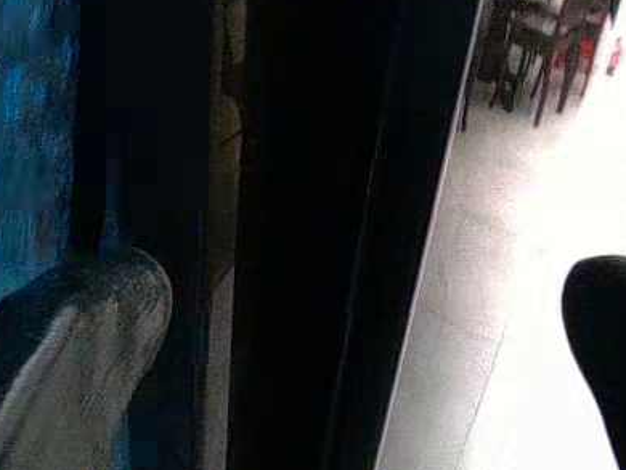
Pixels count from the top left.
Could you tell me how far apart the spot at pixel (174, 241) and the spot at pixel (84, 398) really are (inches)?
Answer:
~1.8 inches
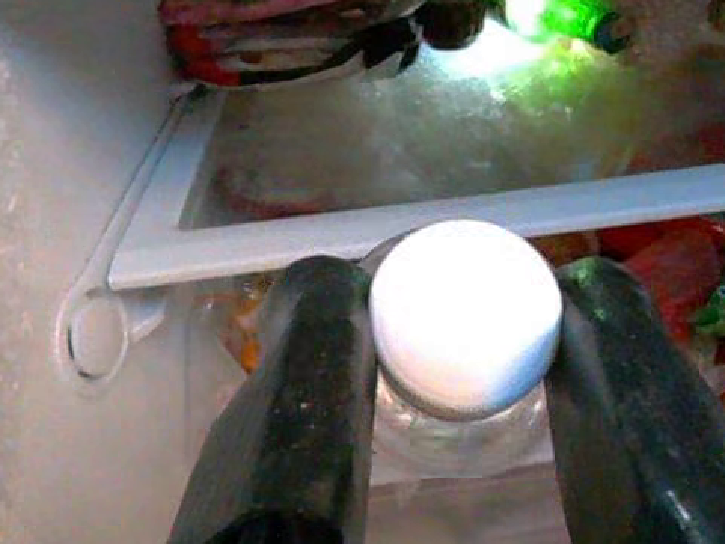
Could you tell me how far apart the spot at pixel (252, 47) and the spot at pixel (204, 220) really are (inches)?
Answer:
~7.1 inches
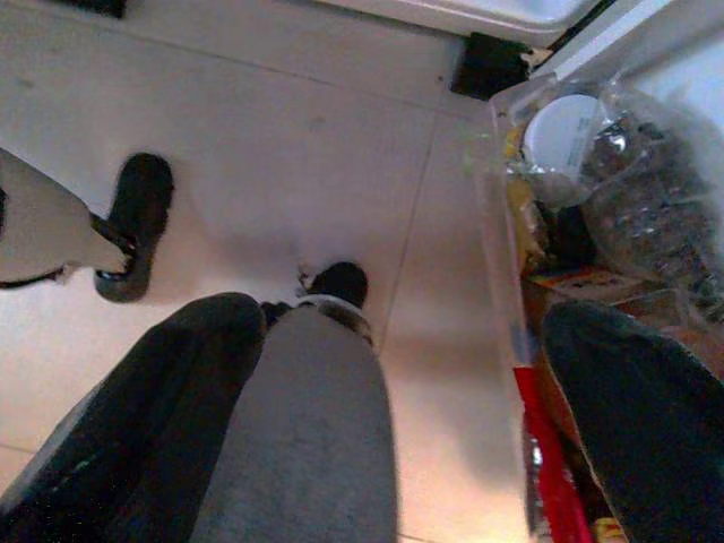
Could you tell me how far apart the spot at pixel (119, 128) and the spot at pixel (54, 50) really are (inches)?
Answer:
~4.5 inches
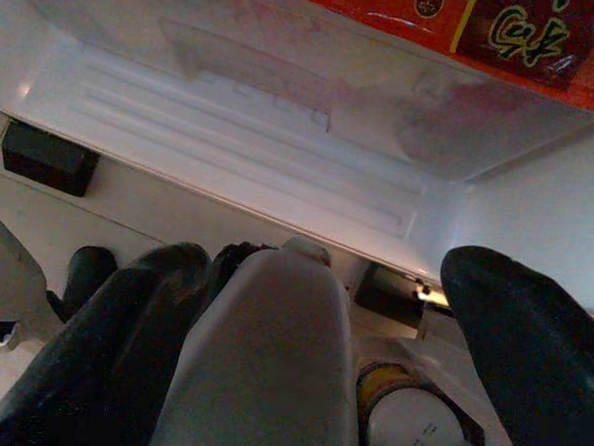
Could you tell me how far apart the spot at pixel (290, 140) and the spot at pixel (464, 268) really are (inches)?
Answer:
~14.8 inches
